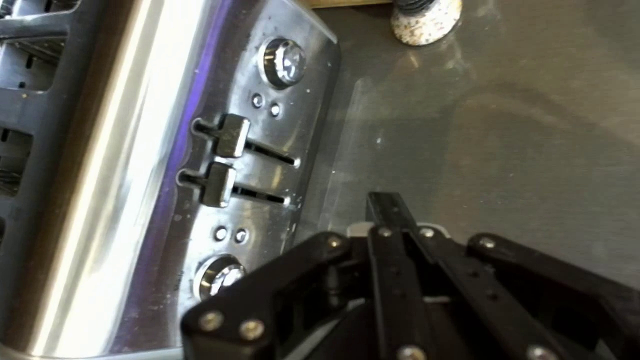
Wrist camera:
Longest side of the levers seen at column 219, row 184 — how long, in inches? My estimate is 1.1 in.
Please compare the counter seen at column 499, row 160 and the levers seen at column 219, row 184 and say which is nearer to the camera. The closer one is the levers.
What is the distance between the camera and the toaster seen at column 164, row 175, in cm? Depth: 22.4 cm.
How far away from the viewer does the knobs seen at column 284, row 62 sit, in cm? Its depth is about 27.6 cm.
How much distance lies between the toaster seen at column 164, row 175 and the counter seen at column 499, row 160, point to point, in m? I get 0.241 m.
